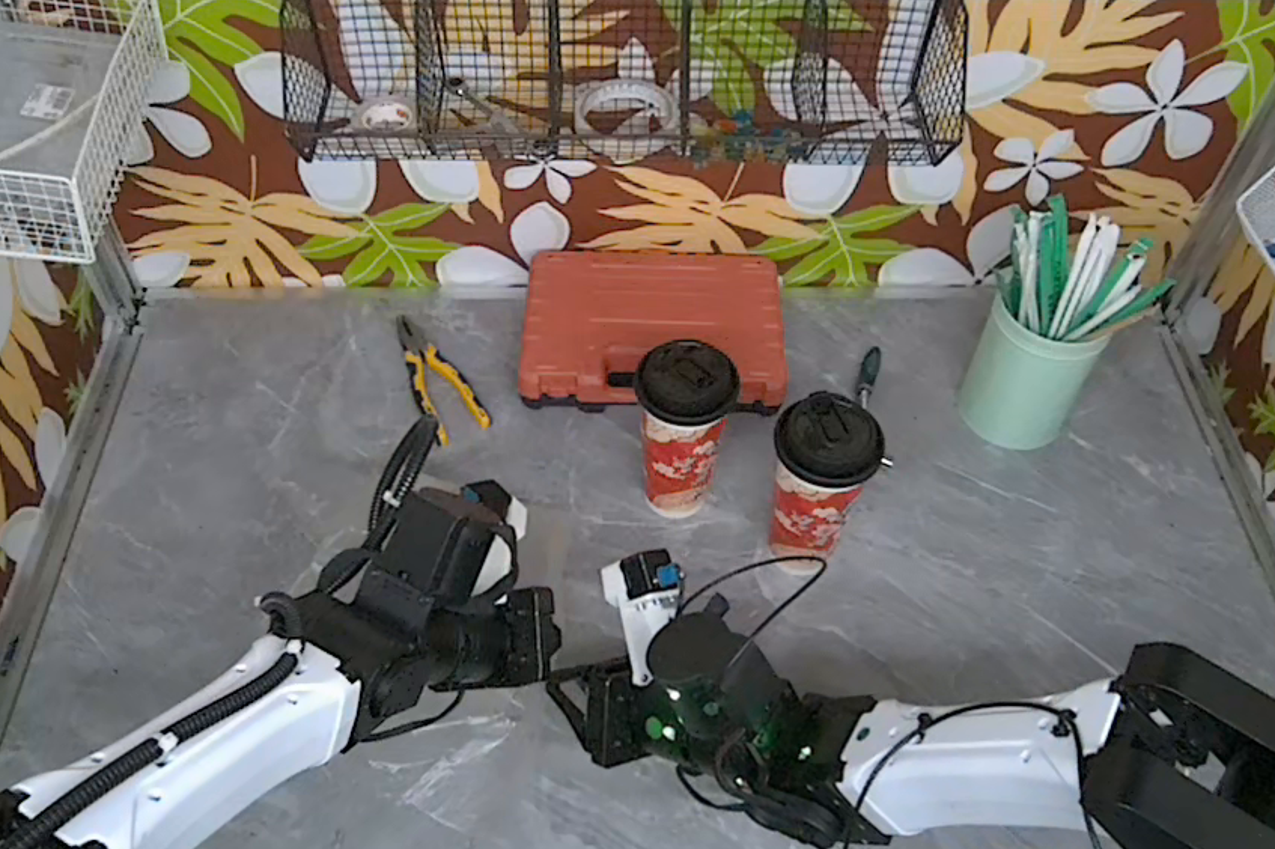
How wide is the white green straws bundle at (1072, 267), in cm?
12.7
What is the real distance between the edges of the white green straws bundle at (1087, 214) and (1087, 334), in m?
0.111
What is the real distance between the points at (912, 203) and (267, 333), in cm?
71.3
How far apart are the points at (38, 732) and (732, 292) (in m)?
0.772
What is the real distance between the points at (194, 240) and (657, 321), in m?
0.522
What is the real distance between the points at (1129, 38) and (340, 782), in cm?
96.2
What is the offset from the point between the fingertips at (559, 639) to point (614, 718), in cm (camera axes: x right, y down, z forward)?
4.2, 3.4, -10.1
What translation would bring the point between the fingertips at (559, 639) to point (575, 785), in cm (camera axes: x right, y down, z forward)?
1.3, 12.2, 2.1
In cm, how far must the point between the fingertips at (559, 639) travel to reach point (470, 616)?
14.2
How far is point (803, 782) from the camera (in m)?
0.656
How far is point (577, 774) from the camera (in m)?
0.894
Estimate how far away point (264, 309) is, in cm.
123.8
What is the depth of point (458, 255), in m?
1.228
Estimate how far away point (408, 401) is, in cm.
113.7
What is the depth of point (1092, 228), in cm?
99.7
